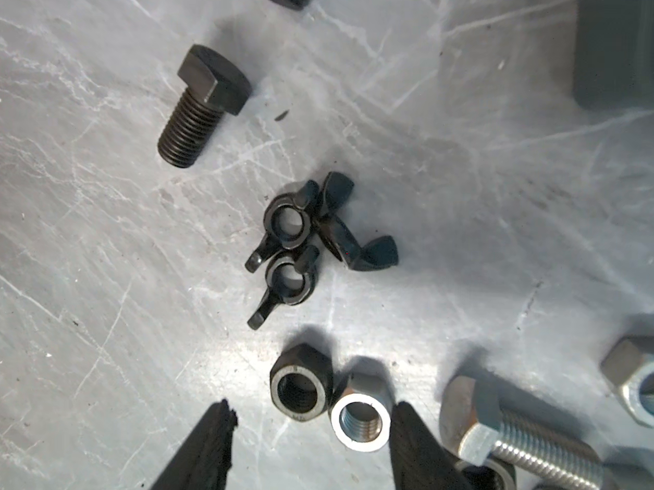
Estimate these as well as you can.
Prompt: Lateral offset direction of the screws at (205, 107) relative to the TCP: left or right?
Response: Left

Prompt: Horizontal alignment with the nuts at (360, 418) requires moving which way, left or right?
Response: Right

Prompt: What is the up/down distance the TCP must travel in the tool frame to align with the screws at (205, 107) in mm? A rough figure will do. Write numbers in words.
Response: Up sixty-six millimetres

